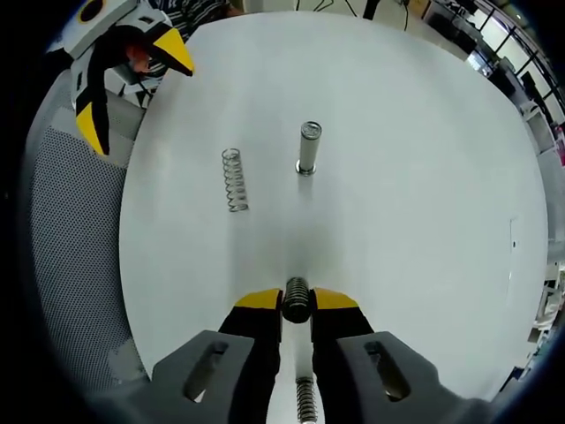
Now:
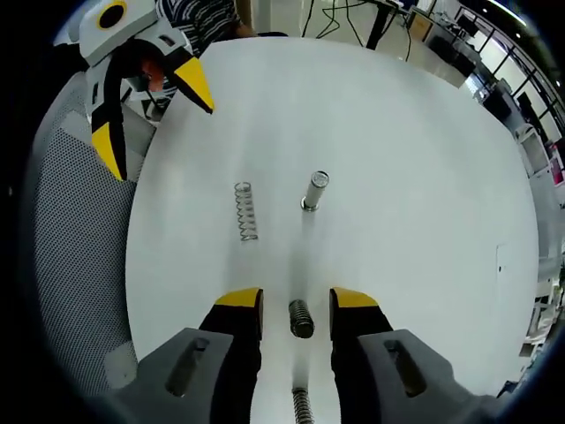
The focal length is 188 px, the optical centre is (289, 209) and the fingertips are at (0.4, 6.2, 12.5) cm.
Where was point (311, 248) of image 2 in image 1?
[309, 218]
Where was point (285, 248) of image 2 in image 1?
[279, 219]
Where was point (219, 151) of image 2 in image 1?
[207, 122]
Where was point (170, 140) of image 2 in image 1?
[159, 118]
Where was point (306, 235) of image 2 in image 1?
[304, 203]
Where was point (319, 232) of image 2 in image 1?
[318, 199]
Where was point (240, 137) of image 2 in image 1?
[229, 106]
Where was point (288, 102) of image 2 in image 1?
[279, 70]
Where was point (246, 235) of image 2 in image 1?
[235, 206]
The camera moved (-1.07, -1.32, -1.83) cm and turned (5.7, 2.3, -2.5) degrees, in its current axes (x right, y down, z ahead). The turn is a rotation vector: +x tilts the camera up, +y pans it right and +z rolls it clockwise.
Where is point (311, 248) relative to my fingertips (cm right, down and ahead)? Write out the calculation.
In image 1: (309, 218)
Lens distortion: too large to triangulate
Depth by eye: about 16.5 cm
Right of the camera = (x - centre x) * depth / focal length = (311 - 289) * 16.5 / 188 = 1.9 cm
Down from the camera = (y - centre y) * depth / focal length = (248 - 209) * 16.5 / 188 = 3.4 cm
From the fingertips = (right, down, depth) - fingertips = (1.9, 3.4, 16.5) - (0.4, 6.2, 12.5) = (1.5, -2.8, 4.0) cm
Between the fingers? no
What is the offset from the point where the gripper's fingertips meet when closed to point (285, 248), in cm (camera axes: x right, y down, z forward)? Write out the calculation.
In image 1: (279, 219)
Lens distortion: small
Without the rotation = (279, 219) rotated by (-5.7, -2.3, 2.5) degrees = (270, 237)
Disparity in x = 270 - 285 = -15 px
Pixels from centre = 270 - 289 = -19 px
Depth = (focal length * move right - pixels from centre * move ahead) / disparity = (188 * (-1.07) - (-19) * (-1.83)) / (-15) = (-201.16 - 34.77) / (-15) = -235.93 / (-15) = 15.7 cm
Right of the camera = (x - centre x) * depth / focal length = (285 - 289) * 15.7 / 188 = -0.3 cm
Down from the camera = (y - centre y) * depth / focal length = (248 - 209) * 15.7 / 188 = 3.3 cm
From the fingertips = (right, down, depth) - fingertips = (-0.3, 3.3, 15.7) - (0.4, 6.2, 12.5) = (-0.7, -2.9, 3.2) cm
Between the fingers? no
